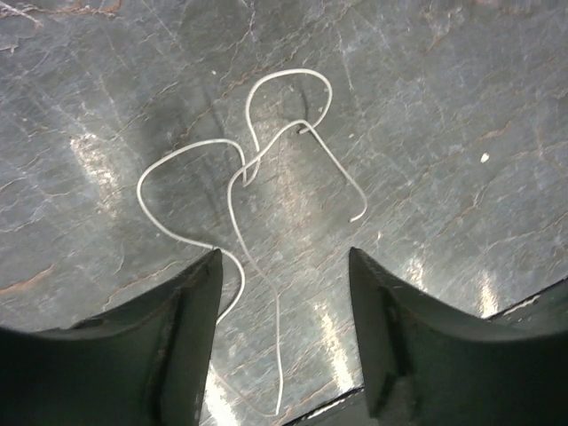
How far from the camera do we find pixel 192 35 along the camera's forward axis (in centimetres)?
17.0

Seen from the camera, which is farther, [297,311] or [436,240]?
[436,240]

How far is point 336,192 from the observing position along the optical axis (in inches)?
8.71

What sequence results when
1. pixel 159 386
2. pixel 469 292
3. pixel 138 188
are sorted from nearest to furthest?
pixel 159 386
pixel 138 188
pixel 469 292

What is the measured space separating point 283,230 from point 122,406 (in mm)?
158

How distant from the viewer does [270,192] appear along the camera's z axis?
207 millimetres

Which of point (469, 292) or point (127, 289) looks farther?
point (469, 292)

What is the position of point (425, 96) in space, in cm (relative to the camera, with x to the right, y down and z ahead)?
(8.7, -7.5, 22.2)

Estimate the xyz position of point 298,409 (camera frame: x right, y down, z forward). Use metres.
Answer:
(0.007, 0.150, 0.266)

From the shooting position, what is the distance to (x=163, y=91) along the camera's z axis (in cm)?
17.3

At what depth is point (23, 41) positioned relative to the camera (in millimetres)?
150

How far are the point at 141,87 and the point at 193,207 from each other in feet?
0.218

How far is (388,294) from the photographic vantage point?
0.096m

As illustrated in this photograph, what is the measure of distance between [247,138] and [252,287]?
0.094m

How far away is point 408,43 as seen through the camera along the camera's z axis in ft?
0.680

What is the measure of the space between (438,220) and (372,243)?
0.056 m

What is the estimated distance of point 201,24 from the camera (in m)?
0.170
